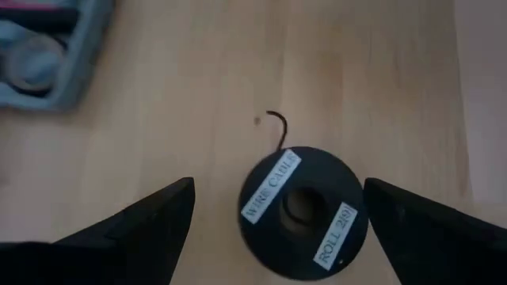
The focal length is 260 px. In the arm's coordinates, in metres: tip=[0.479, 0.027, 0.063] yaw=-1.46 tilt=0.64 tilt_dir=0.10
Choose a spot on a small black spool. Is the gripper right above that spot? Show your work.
Small black spool: pixel (305, 213)
Going straight down, the gripper lands at: (274, 195)
Error right in the picture ≈ 0.016 m
Error up in the picture ≈ -0.009 m
Picture right, in the arm's axes = (cos(yaw), sin(yaw)) = (cos(-1.46), sin(-1.46)) = (0.111, -0.994)
Picture up, in the arm's axes = (-sin(yaw), cos(yaw)) = (0.994, 0.111)
Move = error right × picture right + error up × picture up = 0.016 × (0.111, -0.994) + (-0.009) × (0.994, 0.111) = (-0.007, -0.017) m
Goal = tip + move = (0.479, 0.027) + (-0.007, -0.017) = (0.472, 0.010) m
Distance to move = √((-0.007)² + (-0.017)²) = 0.018 m
Lined up (within 0.02 m)? 0.018 < 0.02, so yes
